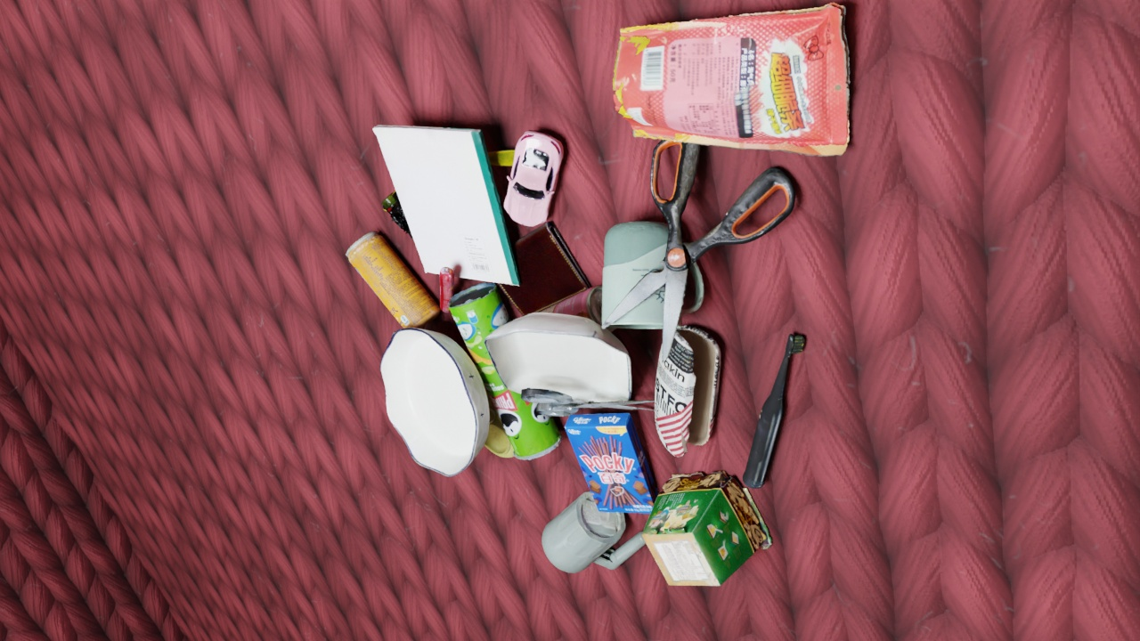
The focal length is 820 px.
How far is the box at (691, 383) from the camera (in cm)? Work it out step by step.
Opposite edges: (692, 326), (677, 457)
True size across the view ≈ 15.2 cm
Size in the image = sqrt((692 - 677)^2 + (457 - 326)^2) = 132 px
Depth = focal length * true size / size in the image = 820 * 15.2 / 132 = 94.4 cm
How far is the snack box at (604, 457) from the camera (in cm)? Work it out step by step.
Opposite edges: (594, 413), (631, 513)
True size across the view ≈ 13.8 cm
Size in the image = sqrt((631 - 594)^2 + (513 - 413)^2) = 107 px
Depth = focal length * true size / size in the image = 820 * 13.8 / 107 = 105.8 cm
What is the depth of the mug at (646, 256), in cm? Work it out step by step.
Opposite edges: (651, 221), (651, 329)
True size across the view ≈ 11.4 cm
Size in the image = 329 - 221 = 108 px
Depth = focal length * true size / size in the image = 820 * 11.4 / 108 = 86.6 cm
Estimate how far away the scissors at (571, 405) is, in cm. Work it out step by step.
Opposite edges: (521, 396), (652, 410)
True size across the view ≈ 16.4 cm
Size in the image = sqrt((652 - 521)^2 + (410 - 396)^2) = 132 px
Depth = focal length * true size / size in the image = 820 * 16.4 / 132 = 101.9 cm
